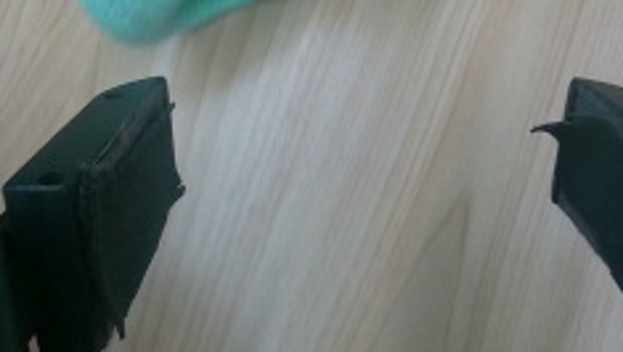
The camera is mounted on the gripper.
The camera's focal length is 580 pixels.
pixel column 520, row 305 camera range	5.9 in
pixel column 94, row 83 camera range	7.8 in
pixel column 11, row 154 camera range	7.9 in
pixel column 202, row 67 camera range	7.4 in
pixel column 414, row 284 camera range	6.2 in
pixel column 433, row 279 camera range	6.2 in
